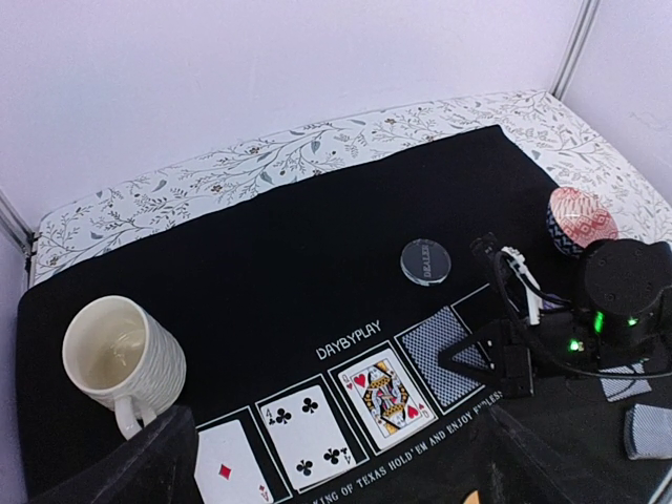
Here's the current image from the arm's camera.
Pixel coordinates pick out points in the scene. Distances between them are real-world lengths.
distance from the point at x=181, y=169 to the point at x=422, y=237? Answer: Around 362 mm, point to point.
From where this photo was taken, how far away is the point at x=502, y=193? Answer: Looks like 490 mm.
In terms of depth, which comes first from the camera: the point at x=270, y=374 or the point at x=422, y=237? Answer: The point at x=270, y=374 is the nearer one.
What's the camera's distance to the point at x=181, y=169? Answer: It's roughly 499 mm from the lens.
